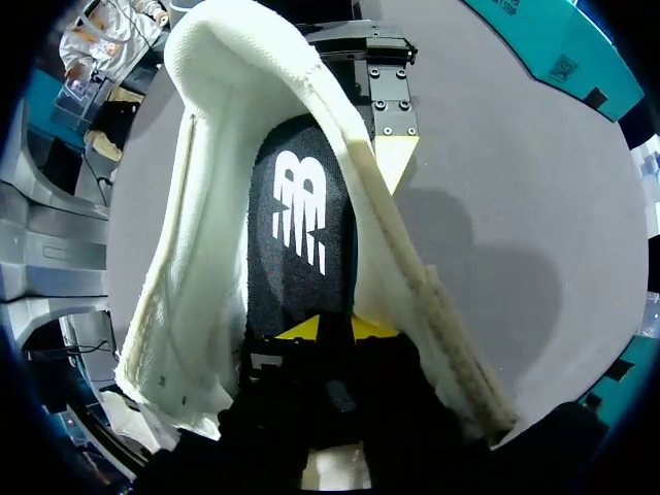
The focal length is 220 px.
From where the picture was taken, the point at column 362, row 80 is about 5.9 in away.
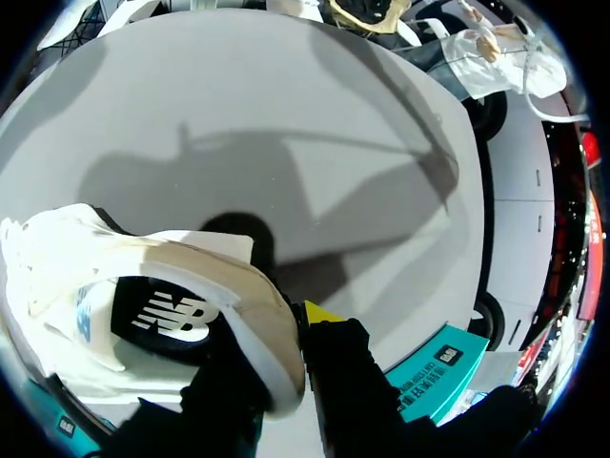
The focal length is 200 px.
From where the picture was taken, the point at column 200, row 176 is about 6.3 in away.
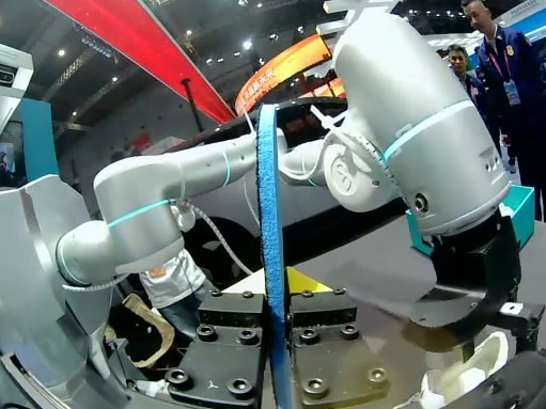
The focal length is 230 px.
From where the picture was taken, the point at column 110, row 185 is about 11.6 in away.
